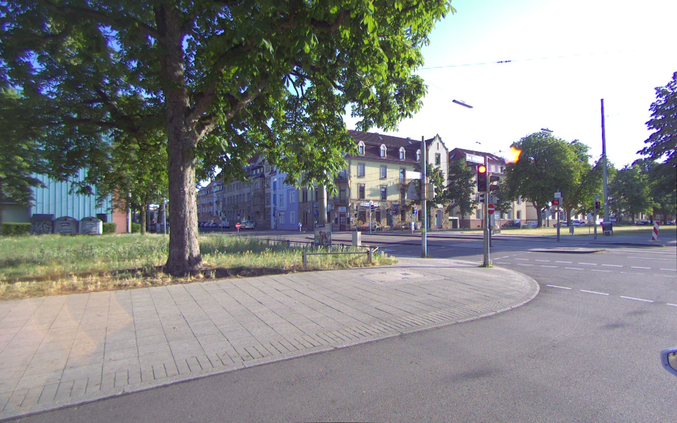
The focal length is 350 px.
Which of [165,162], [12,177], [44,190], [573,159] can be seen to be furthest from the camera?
[573,159]

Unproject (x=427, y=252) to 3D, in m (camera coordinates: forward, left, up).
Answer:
(15.66, -3.91, -1.65)

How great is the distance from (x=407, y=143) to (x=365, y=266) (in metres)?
59.1

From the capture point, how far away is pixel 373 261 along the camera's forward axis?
33.0ft

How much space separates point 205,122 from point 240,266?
3.32 m

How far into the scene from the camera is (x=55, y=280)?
21.3 ft

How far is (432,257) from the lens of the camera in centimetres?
1259

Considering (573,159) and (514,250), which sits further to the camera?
(573,159)

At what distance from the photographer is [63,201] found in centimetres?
3737

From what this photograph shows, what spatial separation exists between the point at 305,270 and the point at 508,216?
80.2 meters

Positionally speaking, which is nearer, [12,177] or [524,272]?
[524,272]

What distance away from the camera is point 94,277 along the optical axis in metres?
6.68

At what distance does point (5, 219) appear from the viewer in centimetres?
2894

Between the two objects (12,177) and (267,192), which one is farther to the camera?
(267,192)

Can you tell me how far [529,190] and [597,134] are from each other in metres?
28.0

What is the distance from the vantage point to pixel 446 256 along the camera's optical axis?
1339 cm

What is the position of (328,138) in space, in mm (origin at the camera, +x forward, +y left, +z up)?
(11653, 423, 2458)

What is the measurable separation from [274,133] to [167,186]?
251 inches

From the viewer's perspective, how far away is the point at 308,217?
2460 inches

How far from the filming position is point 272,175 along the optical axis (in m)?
75.9

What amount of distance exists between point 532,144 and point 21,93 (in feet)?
211

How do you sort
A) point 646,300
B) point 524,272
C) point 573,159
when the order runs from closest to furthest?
point 646,300
point 524,272
point 573,159

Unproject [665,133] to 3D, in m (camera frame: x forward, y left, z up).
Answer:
(28.68, -26.80, 6.39)
